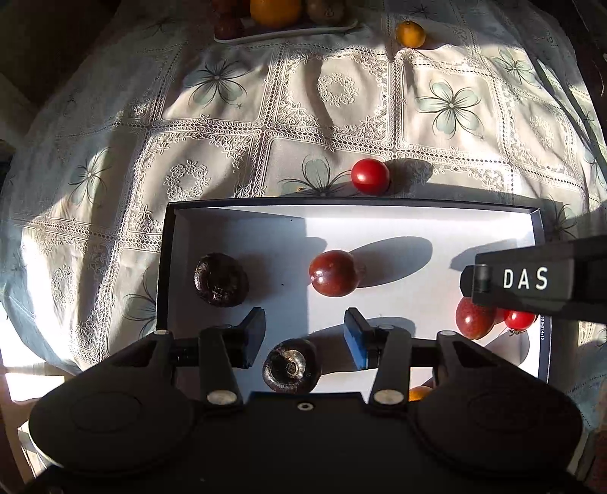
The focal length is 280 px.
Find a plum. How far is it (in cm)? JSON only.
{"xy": [334, 273], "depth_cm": 20.1}
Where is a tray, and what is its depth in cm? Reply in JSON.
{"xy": [417, 218], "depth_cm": 23.4}
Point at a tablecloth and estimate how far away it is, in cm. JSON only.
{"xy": [341, 87], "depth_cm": 27.0}
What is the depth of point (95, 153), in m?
0.244
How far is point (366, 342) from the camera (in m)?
0.104
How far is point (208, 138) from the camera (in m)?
0.258
